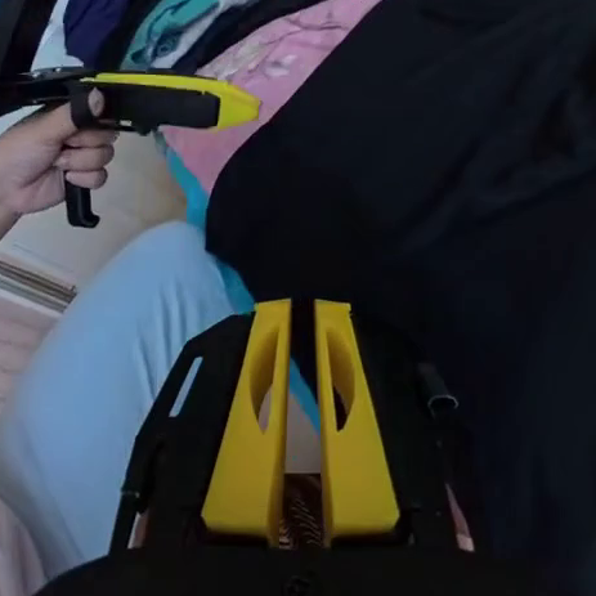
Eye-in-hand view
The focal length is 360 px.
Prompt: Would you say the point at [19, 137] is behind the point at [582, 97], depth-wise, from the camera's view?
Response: Yes

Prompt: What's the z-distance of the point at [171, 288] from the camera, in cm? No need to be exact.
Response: 35 cm

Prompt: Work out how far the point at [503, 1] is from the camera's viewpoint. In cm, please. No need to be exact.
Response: 18 cm

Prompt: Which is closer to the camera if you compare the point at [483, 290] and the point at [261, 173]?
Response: The point at [483, 290]

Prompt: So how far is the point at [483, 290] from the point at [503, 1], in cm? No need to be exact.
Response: 22 cm

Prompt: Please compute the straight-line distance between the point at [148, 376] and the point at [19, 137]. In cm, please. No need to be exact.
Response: 22 cm

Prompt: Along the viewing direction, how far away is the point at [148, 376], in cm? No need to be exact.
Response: 31 cm

